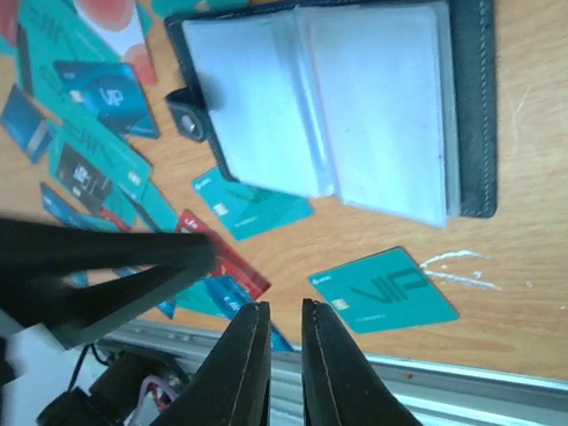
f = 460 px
Operator: If the box drawn around the blue VIP card located at x=382, y=291 is expanded until it covers the red card located at x=231, y=264 too, which vertical edge of the box stays where it was, the right or left one?
Robot: right
Operator: If a robot told to pick up whichever of the red card located at x=231, y=264 or the blue VIP card located at x=382, y=291 is on the right grabbed the wrong one, which did it grab?
Robot: the red card
Operator: To extend this photo's scene beyond the blue credit card located at x=105, y=87, continuing away from the gripper, should I add canvas on the right or left edge?
Robot: left
